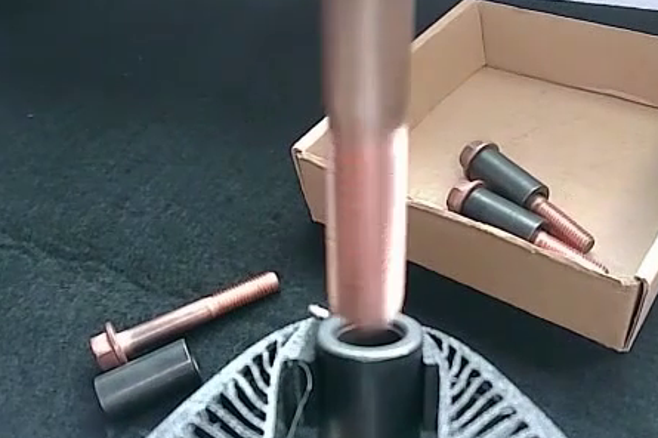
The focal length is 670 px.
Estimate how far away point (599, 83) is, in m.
0.36
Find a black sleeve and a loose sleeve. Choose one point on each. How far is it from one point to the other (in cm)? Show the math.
Black sleeve: pixel (365, 426), depth ≈ 11.8 cm
Loose sleeve: pixel (148, 378), depth ≈ 25.8 cm
Gap across the image ≈ 8.9 cm
Depth gap = 25.8 - 11.8 = 14.0 cm
Total distance = sqrt(gap across the image^2 + depth gap^2) = sqrt(8.9^2 + 14.0^2) = 16.6 cm
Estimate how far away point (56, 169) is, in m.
0.41
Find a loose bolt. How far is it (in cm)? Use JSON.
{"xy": [188, 315], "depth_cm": 28.1}
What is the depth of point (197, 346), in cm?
28.3
